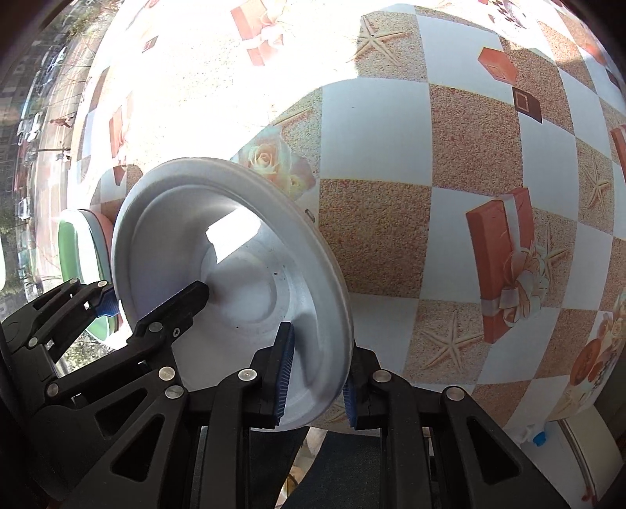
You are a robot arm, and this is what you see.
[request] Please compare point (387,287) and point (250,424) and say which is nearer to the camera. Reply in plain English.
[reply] Going with point (250,424).
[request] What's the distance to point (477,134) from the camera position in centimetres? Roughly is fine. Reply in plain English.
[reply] Around 11 centimetres.
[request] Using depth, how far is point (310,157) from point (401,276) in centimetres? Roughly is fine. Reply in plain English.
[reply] About 9 centimetres apart.
